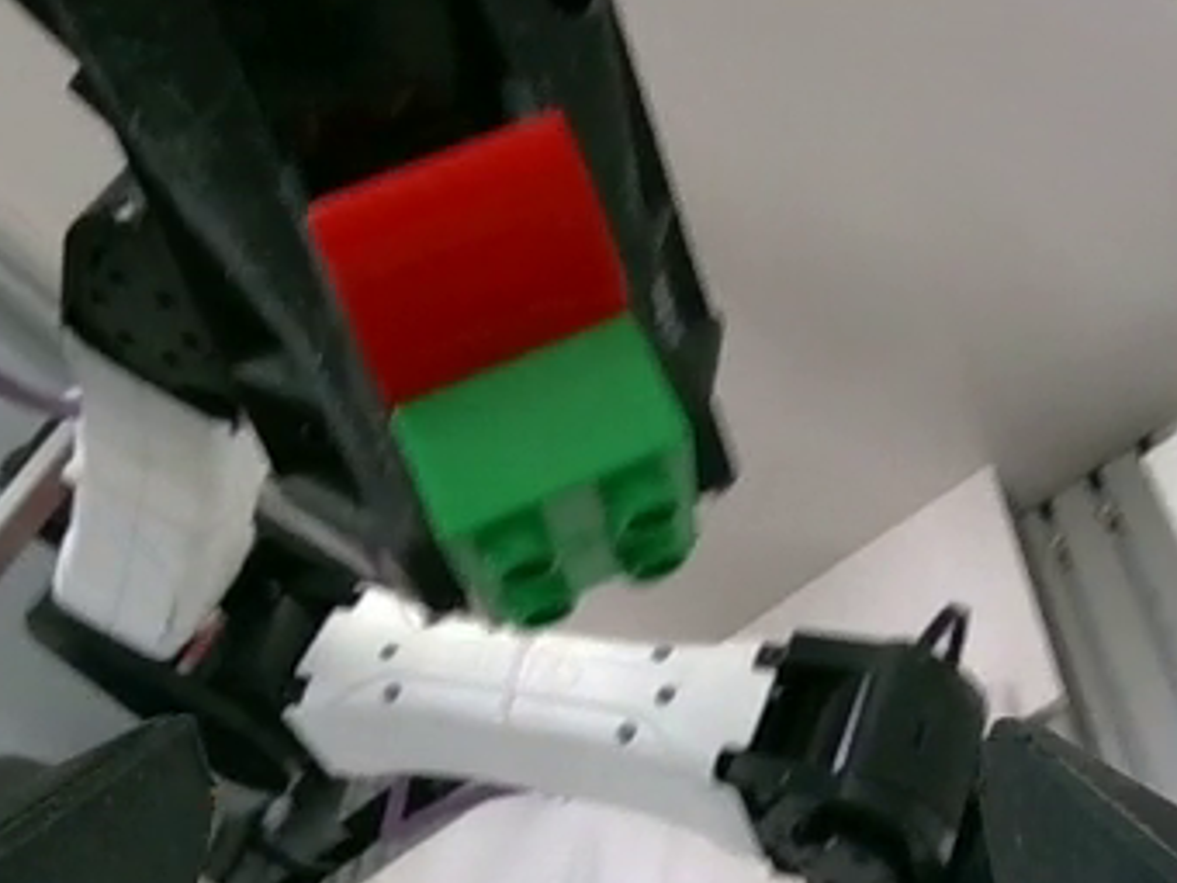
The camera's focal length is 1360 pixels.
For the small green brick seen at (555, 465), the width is three centimetres.
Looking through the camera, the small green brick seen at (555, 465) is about sixteen centimetres away.
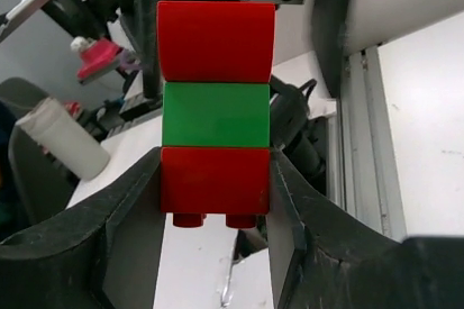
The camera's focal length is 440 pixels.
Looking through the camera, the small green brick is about thirteen centimetres away.
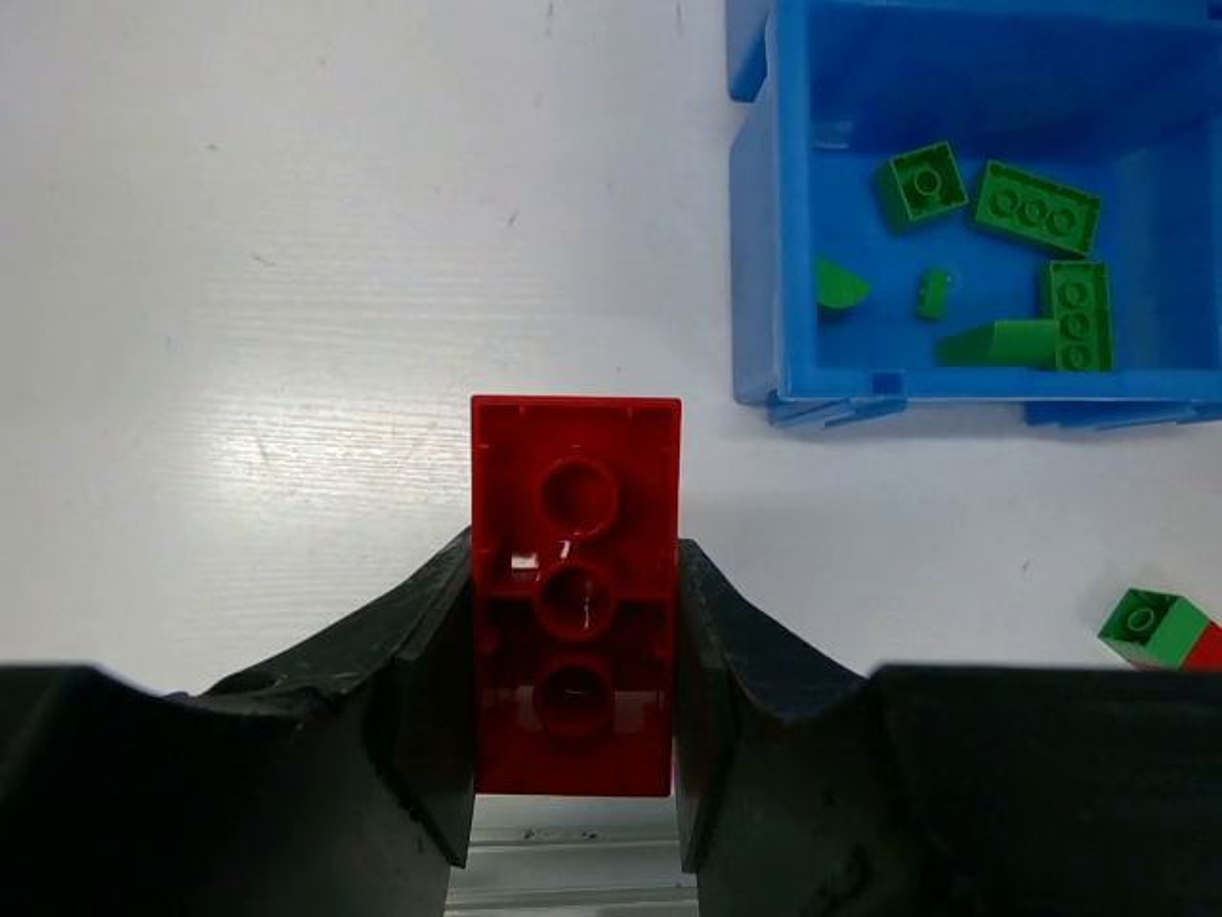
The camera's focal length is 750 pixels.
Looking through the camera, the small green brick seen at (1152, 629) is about thirty-five centimetres away.
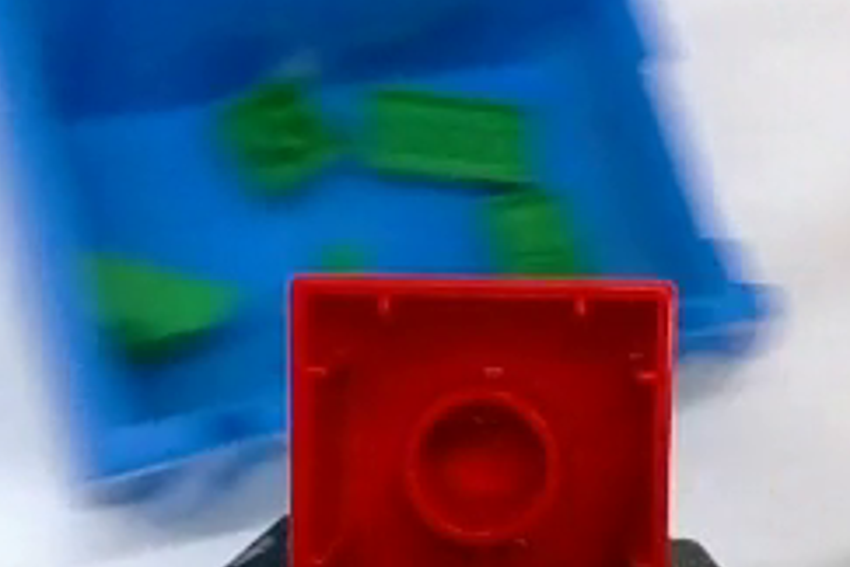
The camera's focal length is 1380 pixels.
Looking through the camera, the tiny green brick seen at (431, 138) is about forty-nine centimetres away.
